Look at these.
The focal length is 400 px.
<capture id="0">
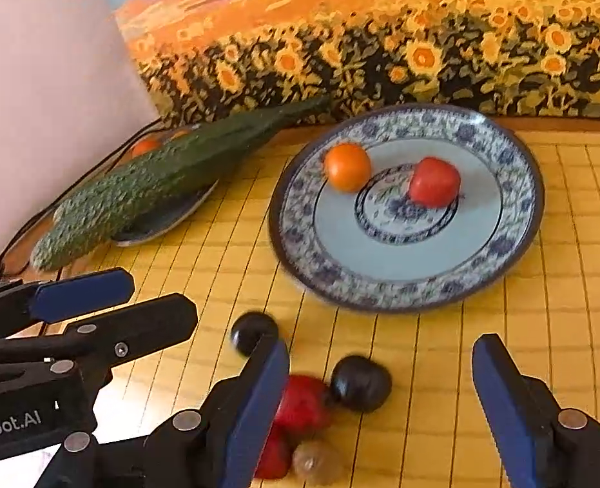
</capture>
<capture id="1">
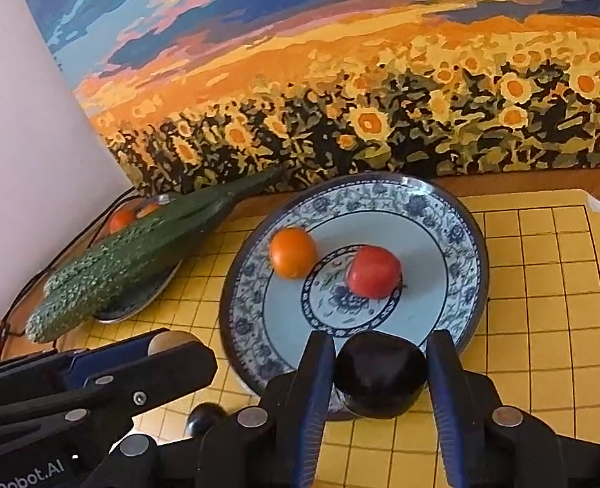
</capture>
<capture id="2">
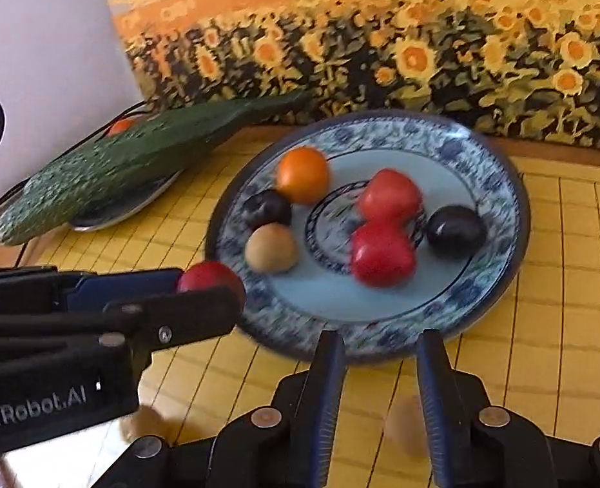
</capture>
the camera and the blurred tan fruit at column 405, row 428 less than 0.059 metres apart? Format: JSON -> {"estimate": false}
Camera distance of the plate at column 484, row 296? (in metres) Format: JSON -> {"estimate_m": 0.155}
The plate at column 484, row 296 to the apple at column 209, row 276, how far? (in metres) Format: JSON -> {"estimate_m": 0.116}
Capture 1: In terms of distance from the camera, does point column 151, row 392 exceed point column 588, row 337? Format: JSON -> {"estimate": false}
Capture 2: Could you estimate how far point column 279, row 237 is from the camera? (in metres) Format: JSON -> {"estimate_m": 0.198}
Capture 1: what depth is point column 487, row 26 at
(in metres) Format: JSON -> {"estimate_m": 0.187}
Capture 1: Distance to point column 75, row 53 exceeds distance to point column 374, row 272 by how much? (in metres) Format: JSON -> {"estimate_m": 0.072}
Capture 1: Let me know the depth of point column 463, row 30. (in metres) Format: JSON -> {"estimate_m": 0.195}
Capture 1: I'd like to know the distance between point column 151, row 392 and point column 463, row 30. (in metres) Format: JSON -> {"estimate_m": 0.240}
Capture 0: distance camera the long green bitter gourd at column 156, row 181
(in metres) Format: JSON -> {"estimate_m": 0.289}
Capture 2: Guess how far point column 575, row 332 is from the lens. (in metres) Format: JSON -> {"estimate_m": 0.144}
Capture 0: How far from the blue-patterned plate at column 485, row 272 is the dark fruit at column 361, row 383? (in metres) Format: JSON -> {"estimate_m": 0.088}
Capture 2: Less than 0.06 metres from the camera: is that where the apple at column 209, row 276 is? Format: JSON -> {"estimate": false}
